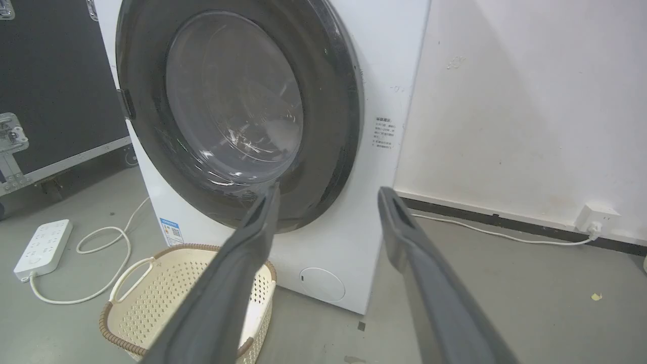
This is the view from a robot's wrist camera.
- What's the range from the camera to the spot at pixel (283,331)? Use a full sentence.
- The camera is separated from the spot at pixel (283,331) by 578 millimetres.
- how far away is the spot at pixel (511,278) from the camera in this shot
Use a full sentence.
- From the lens, the spot at pixel (511,278) is about 715 millimetres away.
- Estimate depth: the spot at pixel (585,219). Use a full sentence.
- Along the camera's viewing axis, the spot at pixel (585,219) is 790 millimetres out.
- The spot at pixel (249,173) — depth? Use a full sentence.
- In camera coordinates, the spot at pixel (249,173) has a depth of 538 millimetres.
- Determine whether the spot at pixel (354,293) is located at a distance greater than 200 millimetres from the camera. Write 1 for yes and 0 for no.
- 1
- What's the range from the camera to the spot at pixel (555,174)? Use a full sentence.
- The spot at pixel (555,174) has a depth from the camera of 784 millimetres.
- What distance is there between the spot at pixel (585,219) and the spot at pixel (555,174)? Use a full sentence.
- Taking depth into account, the spot at pixel (585,219) and the spot at pixel (555,174) are 196 millimetres apart.
